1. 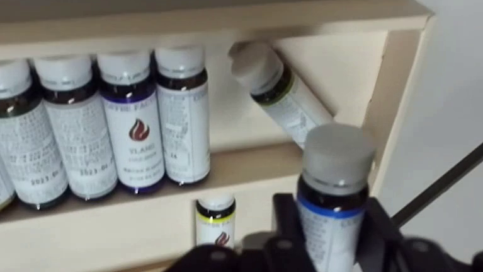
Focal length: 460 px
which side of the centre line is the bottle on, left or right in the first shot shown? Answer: right
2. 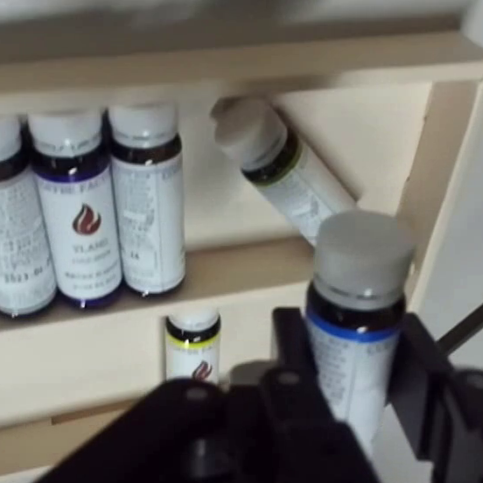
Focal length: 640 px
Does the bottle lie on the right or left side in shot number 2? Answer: right
